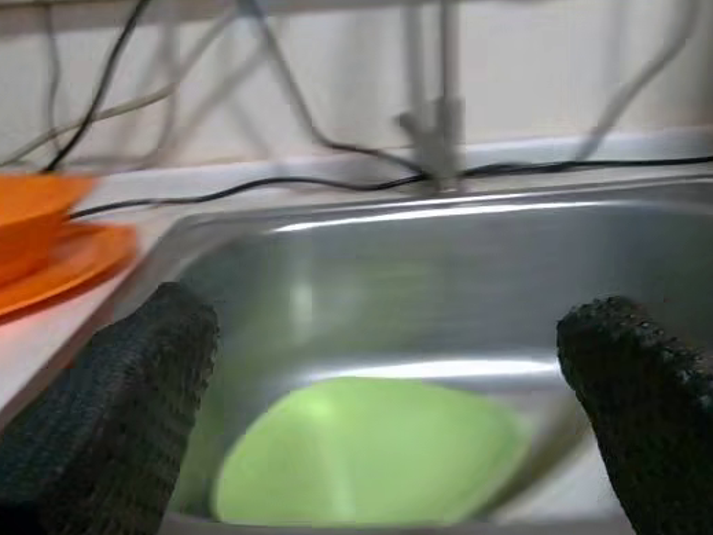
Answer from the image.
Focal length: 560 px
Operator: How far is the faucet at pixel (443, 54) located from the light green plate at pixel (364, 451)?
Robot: 35.5 centimeters
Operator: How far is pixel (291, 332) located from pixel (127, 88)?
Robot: 29.9 centimeters
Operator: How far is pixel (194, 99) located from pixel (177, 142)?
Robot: 4.9 centimeters
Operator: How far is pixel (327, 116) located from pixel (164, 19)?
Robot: 18.2 centimeters
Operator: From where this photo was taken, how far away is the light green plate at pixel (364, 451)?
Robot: 46.1 centimeters
